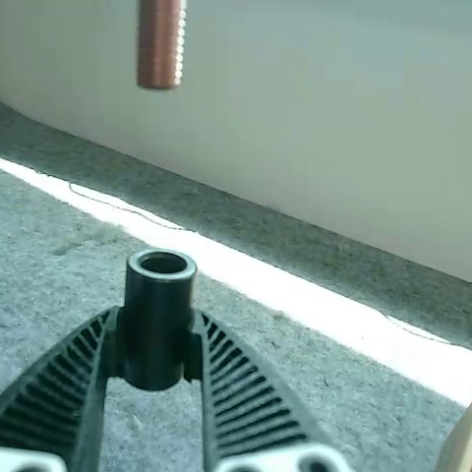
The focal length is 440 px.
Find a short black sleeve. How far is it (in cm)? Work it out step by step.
Location: (159, 317)
Edge pixels: (148, 390), (164, 250)
Size in pixels = sqrt((164 - 148)^2 + (390 - 250)^2) = 141 px
Real size: about 3.9 cm
Distance from the camera = focal length * real size / size in pixels = 440 * 3.9 / 141 = 12.2 cm
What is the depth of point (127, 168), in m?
0.558
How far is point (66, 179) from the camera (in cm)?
51.2
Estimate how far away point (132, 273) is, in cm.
11.7
